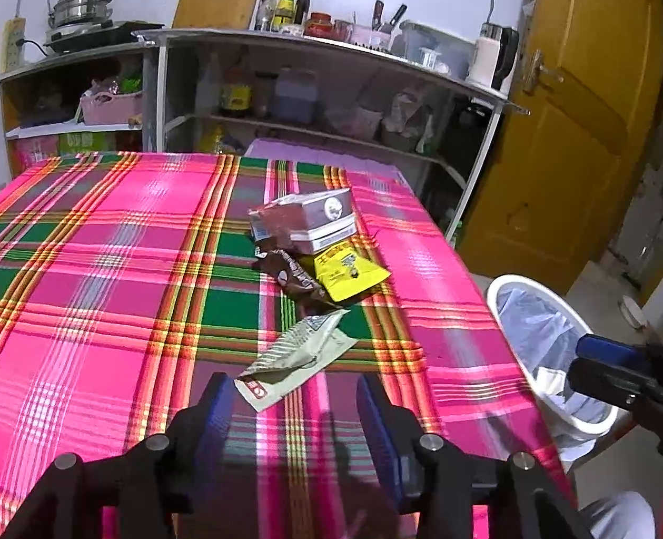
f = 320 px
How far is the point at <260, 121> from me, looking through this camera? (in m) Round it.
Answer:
1.09m
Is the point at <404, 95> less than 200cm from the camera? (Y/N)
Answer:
Y
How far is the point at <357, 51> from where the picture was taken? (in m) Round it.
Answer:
0.73m
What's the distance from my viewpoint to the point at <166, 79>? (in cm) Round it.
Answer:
76cm
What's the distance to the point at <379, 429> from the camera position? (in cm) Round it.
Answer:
9cm
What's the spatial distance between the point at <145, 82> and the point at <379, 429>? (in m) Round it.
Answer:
1.02m
